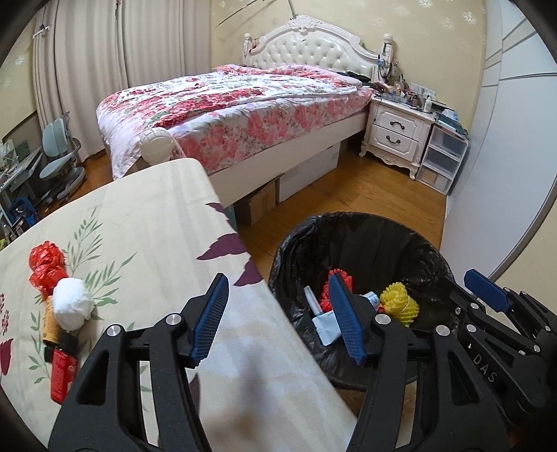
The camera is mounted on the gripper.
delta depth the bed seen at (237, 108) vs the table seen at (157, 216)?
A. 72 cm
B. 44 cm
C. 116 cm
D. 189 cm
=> B. 44 cm
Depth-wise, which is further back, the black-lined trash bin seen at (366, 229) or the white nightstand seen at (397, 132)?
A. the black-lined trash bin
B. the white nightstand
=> B. the white nightstand
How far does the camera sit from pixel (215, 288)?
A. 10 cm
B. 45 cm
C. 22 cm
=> A. 10 cm
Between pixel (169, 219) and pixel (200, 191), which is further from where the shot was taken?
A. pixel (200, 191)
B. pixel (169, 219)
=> A. pixel (200, 191)
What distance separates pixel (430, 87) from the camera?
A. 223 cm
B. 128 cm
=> B. 128 cm
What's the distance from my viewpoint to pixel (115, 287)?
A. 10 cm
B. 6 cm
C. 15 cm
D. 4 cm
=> C. 15 cm
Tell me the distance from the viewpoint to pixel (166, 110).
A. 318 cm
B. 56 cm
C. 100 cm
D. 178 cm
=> B. 56 cm
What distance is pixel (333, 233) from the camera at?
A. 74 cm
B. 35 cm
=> B. 35 cm
